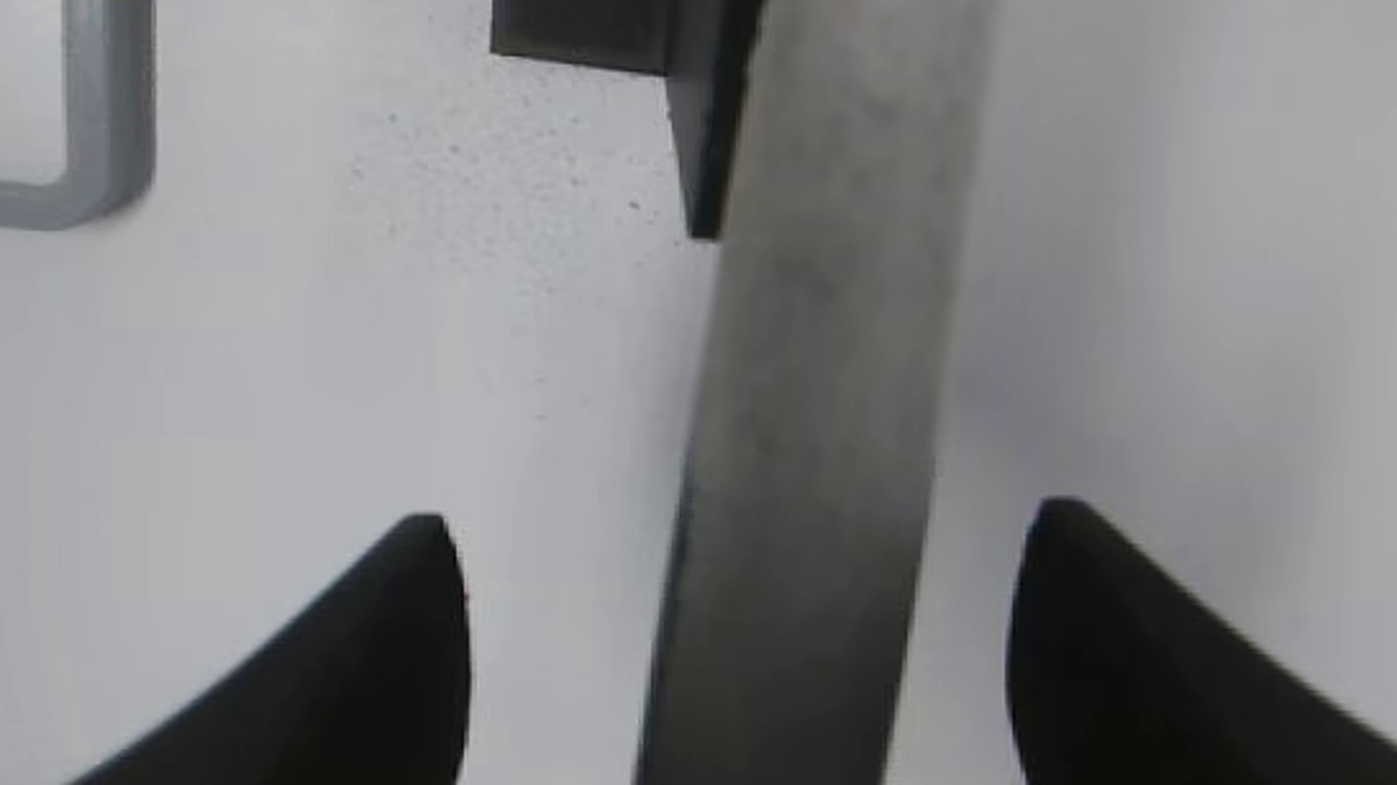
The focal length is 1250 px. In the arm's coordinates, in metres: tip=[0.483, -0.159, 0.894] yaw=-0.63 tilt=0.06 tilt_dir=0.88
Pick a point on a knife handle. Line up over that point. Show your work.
Knife handle: pixel (821, 396)
Spot straight below the gripper: (749, 613)
Offset right in the picture: about 0.005 m
Offset up in the picture: about 0.034 m
Picture right, in the arm's axes = (cos(yaw), sin(yaw)) = (cos(-0.63), sin(-0.63)) = (0.808, -0.589)
Picture up, in the arm's axes = (-sin(yaw), cos(yaw)) = (0.589, 0.808)
Move = offset right * picture right + offset up * picture up = 0.005 * (0.808, -0.589) + 0.034 * (0.589, 0.808) = (0.024, 0.025) m
Target = tip + move = (0.483, -0.159) + (0.024, 0.025) = (0.507, -0.134) m
Distance to move = sqrt(0.024^2 + 0.025^2) = 0.035 m
Lined up before the move (within 0.02 m)? 0.035 >= 0.02, so no
